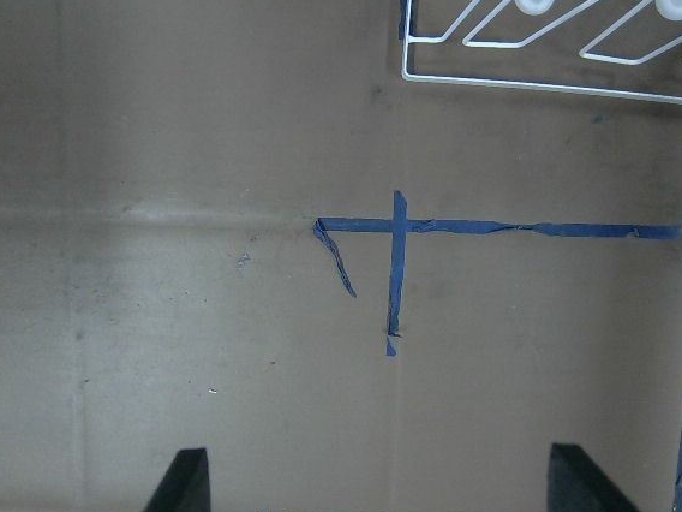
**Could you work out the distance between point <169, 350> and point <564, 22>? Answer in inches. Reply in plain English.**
Around 15.2in.

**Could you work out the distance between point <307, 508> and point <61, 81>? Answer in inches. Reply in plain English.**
Around 15.0in.

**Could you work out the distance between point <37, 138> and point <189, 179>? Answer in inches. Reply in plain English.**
Around 4.6in.

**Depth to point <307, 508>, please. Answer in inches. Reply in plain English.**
The depth is 17.8in.

